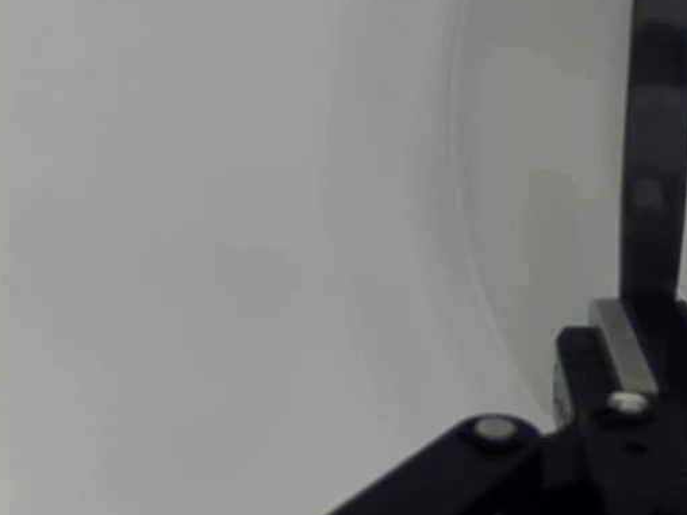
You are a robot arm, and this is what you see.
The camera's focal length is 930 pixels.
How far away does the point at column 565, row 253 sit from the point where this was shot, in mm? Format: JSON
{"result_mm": 240}
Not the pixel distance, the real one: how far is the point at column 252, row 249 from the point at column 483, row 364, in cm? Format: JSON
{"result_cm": 7.0}
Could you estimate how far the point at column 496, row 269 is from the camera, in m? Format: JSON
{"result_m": 0.244}
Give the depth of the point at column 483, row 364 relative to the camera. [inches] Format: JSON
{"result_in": 9.9}
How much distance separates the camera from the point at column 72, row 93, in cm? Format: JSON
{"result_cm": 25.9}
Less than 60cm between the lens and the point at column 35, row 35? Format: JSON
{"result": true}
